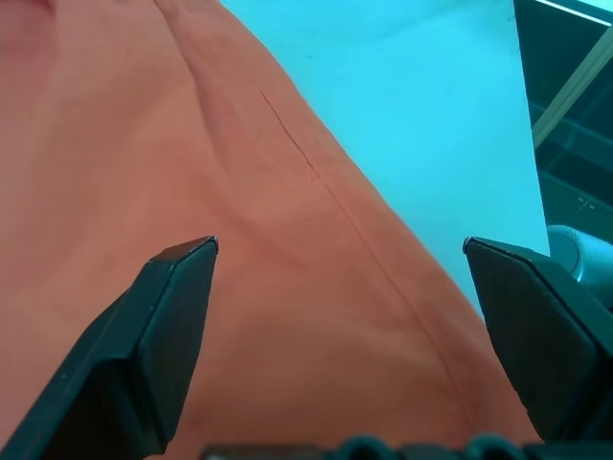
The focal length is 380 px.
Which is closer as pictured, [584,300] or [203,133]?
[584,300]

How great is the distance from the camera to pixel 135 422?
0.211 ft

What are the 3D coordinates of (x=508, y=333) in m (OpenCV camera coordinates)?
(0.044, 0.023, 0.082)

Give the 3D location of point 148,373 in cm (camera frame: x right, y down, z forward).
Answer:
(-2.7, 2.4, 6.2)

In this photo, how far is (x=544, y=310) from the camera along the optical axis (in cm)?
7.1

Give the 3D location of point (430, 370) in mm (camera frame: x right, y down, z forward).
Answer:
(33, 38, 102)

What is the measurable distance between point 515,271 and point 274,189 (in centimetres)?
8.8

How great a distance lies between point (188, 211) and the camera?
136 mm

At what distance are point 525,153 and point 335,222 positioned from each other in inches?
4.47

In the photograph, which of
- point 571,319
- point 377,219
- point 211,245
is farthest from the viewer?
point 377,219

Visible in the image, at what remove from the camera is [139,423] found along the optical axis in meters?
0.07

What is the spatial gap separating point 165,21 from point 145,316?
20.0cm

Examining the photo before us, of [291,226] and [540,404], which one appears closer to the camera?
[540,404]

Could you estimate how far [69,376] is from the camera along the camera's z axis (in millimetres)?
55

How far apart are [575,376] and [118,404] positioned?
76 millimetres

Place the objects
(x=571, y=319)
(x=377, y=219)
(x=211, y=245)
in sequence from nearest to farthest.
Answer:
(x=571, y=319) < (x=211, y=245) < (x=377, y=219)

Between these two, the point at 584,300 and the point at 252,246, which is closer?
the point at 584,300

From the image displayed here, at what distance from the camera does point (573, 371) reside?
0.207 ft

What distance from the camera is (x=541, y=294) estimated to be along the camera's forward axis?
72 millimetres

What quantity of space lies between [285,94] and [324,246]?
98mm

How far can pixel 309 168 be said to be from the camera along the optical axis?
0.15 metres

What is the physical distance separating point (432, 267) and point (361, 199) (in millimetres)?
37

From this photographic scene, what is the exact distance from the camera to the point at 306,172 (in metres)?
0.15
